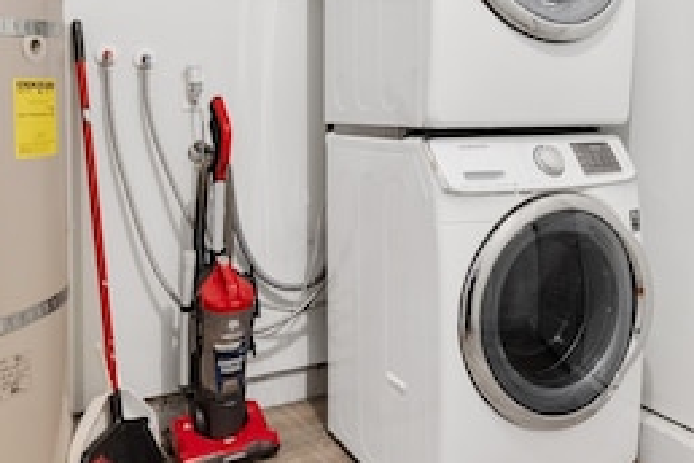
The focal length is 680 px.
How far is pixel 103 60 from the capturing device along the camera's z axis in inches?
84.7

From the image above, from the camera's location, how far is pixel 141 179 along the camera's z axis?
229 centimetres

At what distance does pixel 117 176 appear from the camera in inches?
89.3

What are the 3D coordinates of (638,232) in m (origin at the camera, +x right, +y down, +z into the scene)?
(0.82, 0.00, 1.81)

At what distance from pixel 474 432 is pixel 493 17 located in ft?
3.30

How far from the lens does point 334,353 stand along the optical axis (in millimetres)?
2213

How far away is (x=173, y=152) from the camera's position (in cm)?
231

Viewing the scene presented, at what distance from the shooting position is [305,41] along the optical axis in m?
2.42

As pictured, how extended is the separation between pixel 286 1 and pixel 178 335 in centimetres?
118

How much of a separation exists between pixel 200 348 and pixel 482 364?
89 centimetres

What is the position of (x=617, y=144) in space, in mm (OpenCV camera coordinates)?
(774, -250, 1807)

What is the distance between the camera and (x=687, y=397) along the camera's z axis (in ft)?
6.38

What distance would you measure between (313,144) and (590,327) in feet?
3.85

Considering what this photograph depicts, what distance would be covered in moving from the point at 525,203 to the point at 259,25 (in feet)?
3.98

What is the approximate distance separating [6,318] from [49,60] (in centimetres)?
59

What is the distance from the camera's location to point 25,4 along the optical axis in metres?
1.59

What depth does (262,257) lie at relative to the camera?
8.17 feet

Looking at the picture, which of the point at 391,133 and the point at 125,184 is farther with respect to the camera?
the point at 125,184

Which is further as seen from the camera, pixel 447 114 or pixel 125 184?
pixel 125 184

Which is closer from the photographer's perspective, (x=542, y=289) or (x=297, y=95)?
(x=542, y=289)

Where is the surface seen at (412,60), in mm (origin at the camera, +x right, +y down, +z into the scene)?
(174, -436, 1647)
